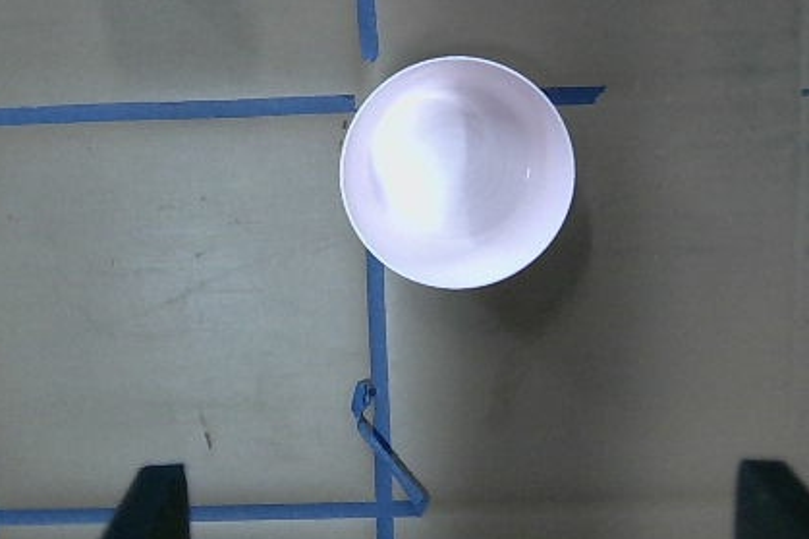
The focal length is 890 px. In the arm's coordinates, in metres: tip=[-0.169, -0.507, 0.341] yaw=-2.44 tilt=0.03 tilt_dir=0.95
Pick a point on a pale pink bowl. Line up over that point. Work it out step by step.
Pale pink bowl: at (456, 174)
Going straight down, the gripper lands at: (437, 184)
Gap right in the image ≈ 0.010 m
Gap up in the image ≈ 0.006 m
Image right, in the arm's axes = (cos(yaw), sin(yaw)) = (cos(-2.44), sin(-2.44)) = (-0.764, -0.645)
Image up, in the arm's axes = (-sin(yaw), cos(yaw)) = (0.645, -0.764)
Move = gap right × image right + gap up × image up = 0.010 × (-0.764, -0.645) + 0.006 × (0.645, -0.764) = (-0.004, -0.011) m
New position = tip + move = (-0.169, -0.507) + (-0.004, -0.011) = (-0.173, -0.518) m
Distance to move = √((-0.004)² + (-0.011)²) = 0.012 m
Lined up to begin with (within 0.02 m)? 0.012 < 0.02, so yes
